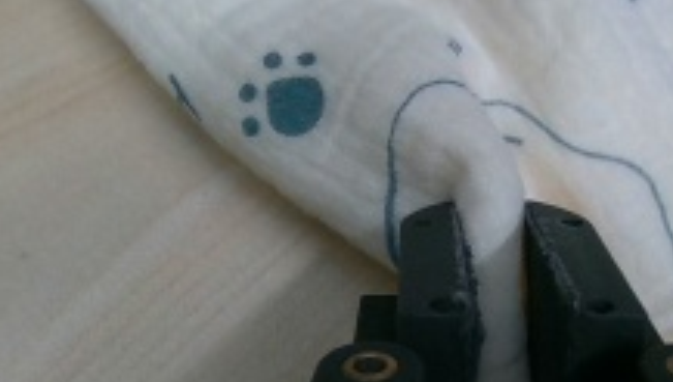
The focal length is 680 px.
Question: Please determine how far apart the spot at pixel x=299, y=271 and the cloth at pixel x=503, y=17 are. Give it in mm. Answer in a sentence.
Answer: The direct distance between the spot at pixel x=299, y=271 and the cloth at pixel x=503, y=17 works out to 58 mm.

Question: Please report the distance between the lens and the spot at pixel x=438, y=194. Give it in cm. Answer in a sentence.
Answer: Seen from the camera, the spot at pixel x=438, y=194 lies at a depth of 9.7 cm.

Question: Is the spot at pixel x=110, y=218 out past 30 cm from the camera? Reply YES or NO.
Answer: NO

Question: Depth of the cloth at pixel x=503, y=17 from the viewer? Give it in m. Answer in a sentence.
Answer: In camera coordinates, the cloth at pixel x=503, y=17 has a depth of 0.116 m.

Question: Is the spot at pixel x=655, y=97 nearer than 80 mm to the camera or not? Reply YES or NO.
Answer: NO

